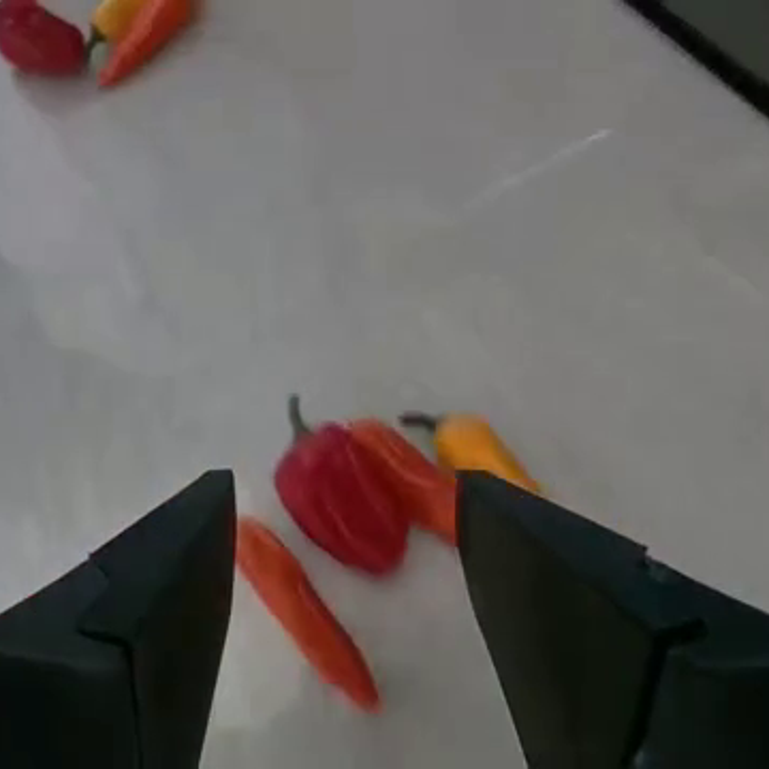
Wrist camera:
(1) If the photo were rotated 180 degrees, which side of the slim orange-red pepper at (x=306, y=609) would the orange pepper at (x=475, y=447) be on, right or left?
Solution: left
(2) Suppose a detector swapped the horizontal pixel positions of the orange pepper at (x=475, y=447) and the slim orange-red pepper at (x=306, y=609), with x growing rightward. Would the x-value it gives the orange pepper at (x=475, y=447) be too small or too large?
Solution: too small
